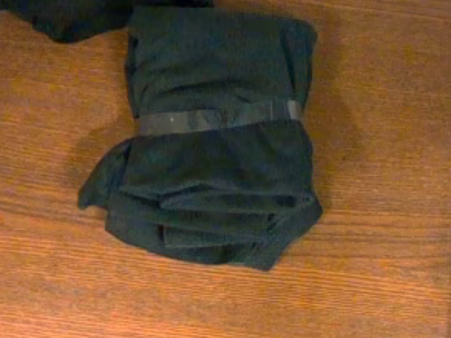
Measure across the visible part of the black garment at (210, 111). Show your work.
Real size ≈ 15.3 cm
Endpoints: (193, 262), (223, 11)
Size in pixels = √((223 - 193)² + (262 - 11)²) = 253 px
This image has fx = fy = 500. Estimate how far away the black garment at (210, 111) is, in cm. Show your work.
Distance from the camera = focal length · real size / size in pixels = 500 · 15.3 / 253 = 30.2 cm
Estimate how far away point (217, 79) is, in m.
0.296
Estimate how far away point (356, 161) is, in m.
0.330
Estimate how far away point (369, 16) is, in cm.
34.3
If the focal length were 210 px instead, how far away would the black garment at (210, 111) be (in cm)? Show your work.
Distance from the camera = focal length · real size / size in pixels = 210 · 15.3 / 253 = 12.7 cm
